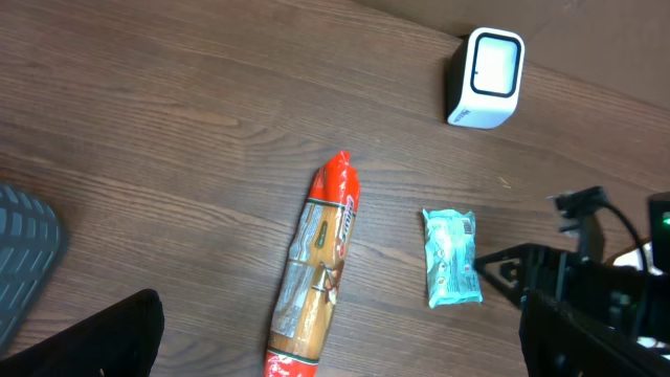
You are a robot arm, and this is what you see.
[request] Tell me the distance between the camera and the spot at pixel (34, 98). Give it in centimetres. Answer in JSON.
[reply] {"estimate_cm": 42.7}
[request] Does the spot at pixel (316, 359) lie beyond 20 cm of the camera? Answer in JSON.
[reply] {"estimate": true}
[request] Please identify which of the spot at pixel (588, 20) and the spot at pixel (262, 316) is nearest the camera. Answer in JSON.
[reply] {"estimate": "spot at pixel (262, 316)"}
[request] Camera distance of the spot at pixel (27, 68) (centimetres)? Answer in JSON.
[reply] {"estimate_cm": 43.3}
